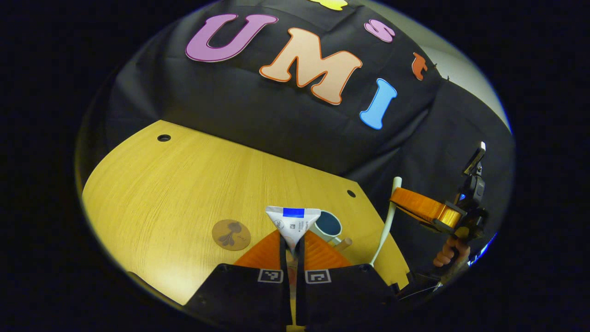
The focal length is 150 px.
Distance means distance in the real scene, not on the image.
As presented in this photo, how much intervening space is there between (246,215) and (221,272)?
10.93 inches

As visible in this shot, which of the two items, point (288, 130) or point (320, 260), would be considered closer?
point (320, 260)

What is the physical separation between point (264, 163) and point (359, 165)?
504 mm

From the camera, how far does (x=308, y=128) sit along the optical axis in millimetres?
568

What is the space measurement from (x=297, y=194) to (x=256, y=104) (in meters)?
0.39

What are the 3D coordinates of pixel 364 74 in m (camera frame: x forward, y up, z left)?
(0.439, 0.458, -0.293)

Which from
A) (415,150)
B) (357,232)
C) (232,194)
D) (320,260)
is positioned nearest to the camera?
(320,260)

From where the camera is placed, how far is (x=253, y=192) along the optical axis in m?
0.40

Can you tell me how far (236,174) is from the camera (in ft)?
1.41

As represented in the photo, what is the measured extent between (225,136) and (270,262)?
0.57m

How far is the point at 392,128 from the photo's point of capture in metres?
0.61

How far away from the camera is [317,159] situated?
26.70 inches

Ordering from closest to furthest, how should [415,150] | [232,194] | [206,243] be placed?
[206,243] → [232,194] → [415,150]

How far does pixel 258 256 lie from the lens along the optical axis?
86 millimetres

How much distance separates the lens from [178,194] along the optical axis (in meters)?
0.26

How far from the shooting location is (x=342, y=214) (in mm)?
501

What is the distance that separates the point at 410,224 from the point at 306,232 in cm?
86.0

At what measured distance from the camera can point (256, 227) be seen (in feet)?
0.99

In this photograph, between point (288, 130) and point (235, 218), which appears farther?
point (288, 130)

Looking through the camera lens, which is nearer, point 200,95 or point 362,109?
point 200,95

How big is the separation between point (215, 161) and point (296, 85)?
40.5 cm

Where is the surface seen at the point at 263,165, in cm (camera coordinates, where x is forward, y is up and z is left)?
(54.3, 2.2, 11.7)

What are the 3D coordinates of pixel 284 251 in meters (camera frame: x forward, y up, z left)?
(0.096, -0.069, 0.008)
